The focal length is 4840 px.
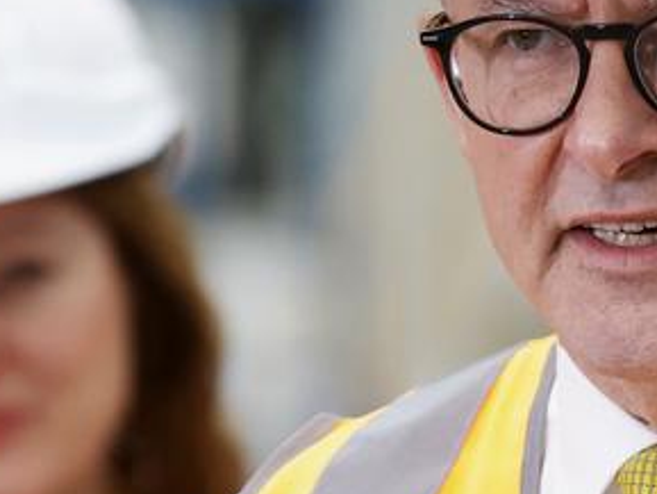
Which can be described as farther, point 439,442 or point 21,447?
point 21,447

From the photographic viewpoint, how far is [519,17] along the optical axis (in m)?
3.10

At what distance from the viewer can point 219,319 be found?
6040 millimetres

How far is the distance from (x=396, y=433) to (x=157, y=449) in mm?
2302

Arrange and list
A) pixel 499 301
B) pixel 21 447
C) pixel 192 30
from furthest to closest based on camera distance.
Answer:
pixel 192 30 > pixel 499 301 > pixel 21 447

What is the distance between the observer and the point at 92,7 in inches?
240

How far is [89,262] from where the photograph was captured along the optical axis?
225 inches

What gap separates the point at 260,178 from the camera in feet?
42.2

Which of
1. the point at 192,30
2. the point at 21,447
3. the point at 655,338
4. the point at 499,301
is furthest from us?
the point at 192,30

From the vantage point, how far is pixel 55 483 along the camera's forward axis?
5697 mm

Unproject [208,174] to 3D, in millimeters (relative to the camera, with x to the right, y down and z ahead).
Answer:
(-318, -192, 12778)

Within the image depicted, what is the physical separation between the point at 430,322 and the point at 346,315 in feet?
4.22

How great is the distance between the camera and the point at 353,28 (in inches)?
568

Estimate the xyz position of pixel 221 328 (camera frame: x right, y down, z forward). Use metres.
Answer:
(-0.13, 0.10, 6.03)

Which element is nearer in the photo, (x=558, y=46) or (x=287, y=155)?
(x=558, y=46)

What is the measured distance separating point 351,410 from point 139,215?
639cm

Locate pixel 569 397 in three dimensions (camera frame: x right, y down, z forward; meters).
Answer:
(0.17, 0.11, 3.41)

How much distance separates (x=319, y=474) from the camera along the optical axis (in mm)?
3604

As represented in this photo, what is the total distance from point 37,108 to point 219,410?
1.57 feet

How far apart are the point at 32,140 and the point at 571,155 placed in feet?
8.92

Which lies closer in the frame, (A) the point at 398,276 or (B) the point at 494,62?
(B) the point at 494,62

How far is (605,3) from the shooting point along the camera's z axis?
3.04 metres

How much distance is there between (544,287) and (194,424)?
2789 mm
